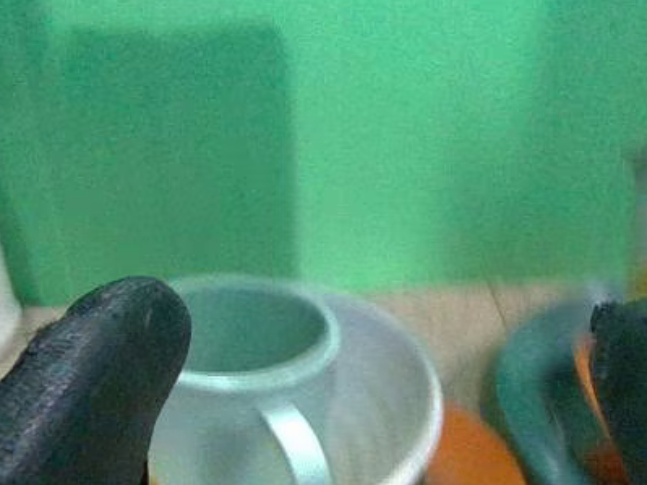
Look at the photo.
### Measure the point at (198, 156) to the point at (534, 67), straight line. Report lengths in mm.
Roughly 206 mm.

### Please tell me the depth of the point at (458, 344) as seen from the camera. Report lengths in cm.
Looks like 39 cm.

